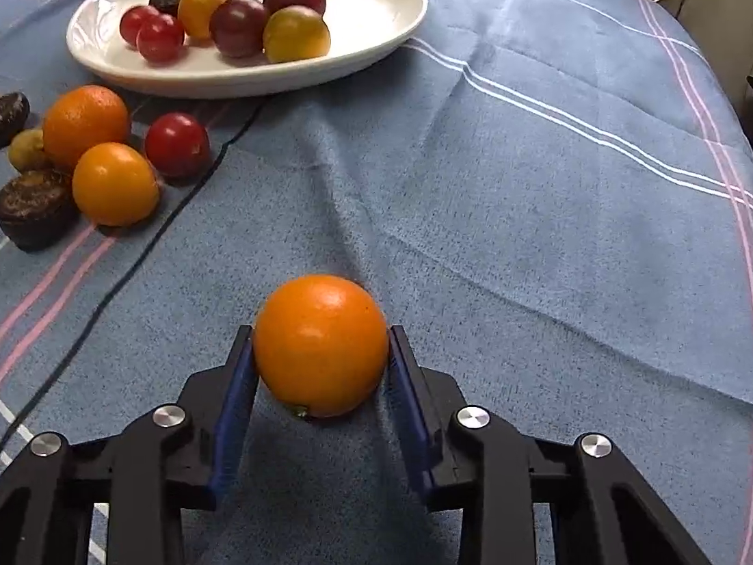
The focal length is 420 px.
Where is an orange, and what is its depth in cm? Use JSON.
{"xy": [321, 347], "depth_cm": 10.4}
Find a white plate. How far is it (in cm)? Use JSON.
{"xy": [375, 53], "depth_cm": 20.2}
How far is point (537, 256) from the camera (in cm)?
16.4
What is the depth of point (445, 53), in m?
0.262
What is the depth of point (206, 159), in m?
0.193
